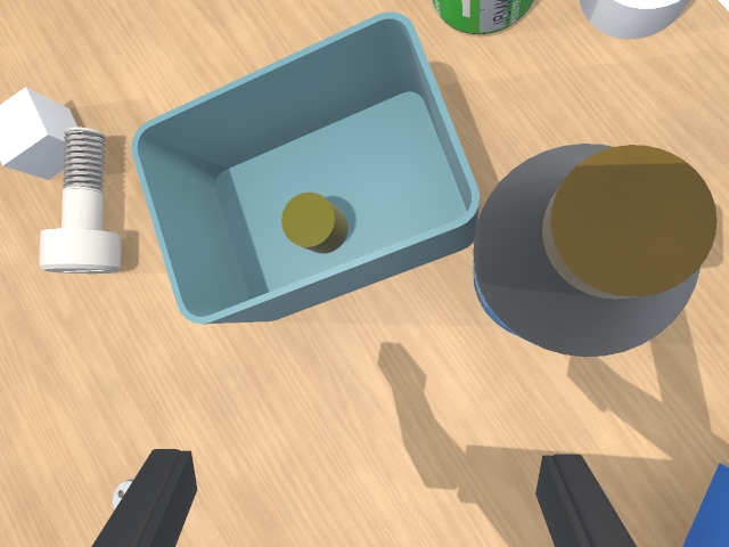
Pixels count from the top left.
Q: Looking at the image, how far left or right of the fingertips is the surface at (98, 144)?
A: 0.145 metres to the left
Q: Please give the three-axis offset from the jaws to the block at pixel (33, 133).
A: 0.176 metres to the left / 0.044 metres up / 0.191 metres forward
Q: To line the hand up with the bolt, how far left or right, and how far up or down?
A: 0.148 metres to the left / 0.008 metres up
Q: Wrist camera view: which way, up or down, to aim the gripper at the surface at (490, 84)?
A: Up
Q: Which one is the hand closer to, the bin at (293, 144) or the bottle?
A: The bottle
